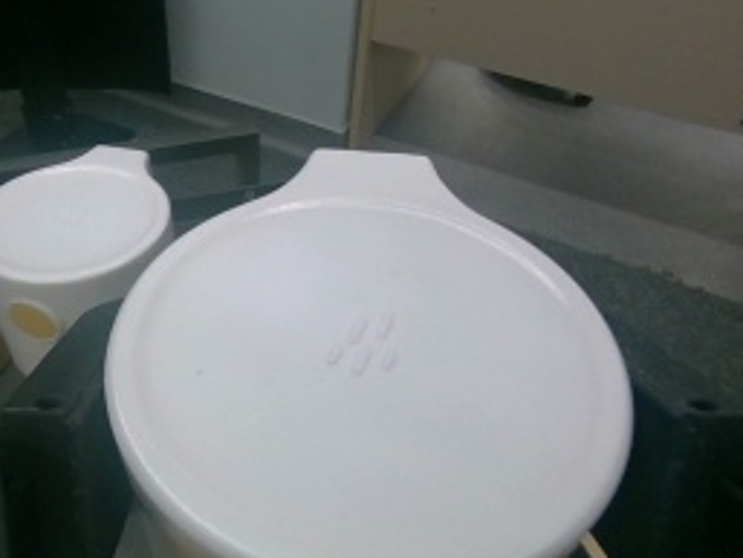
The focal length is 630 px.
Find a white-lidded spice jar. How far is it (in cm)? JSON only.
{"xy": [368, 368], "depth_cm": 7.4}
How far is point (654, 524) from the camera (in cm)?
7.4
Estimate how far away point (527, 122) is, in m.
1.93
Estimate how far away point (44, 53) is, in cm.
151.2
